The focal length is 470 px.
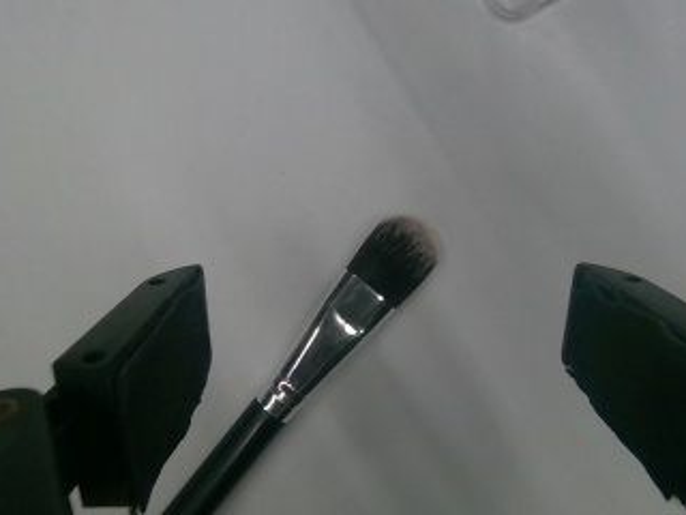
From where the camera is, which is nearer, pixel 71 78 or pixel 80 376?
pixel 80 376

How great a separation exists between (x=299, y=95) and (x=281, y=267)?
56mm

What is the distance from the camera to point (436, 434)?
0.146 meters

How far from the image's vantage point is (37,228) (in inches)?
5.78

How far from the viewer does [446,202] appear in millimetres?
149

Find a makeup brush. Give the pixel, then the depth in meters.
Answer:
(339, 322), 0.143 meters

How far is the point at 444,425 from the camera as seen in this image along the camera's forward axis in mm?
147

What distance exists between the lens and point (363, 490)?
0.145 meters

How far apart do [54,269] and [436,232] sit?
0.121m

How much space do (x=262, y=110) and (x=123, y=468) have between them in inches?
4.53

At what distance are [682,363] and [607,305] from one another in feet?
0.056

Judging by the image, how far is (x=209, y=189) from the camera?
0.149 metres

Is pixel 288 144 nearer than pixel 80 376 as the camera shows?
No

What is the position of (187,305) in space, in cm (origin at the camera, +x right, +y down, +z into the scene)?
(-2.9, 0.9, 8.6)

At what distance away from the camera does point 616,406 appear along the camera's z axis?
0.267 feet

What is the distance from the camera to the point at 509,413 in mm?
147

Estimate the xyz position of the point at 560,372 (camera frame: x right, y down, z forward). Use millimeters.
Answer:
(69, 36, 147)
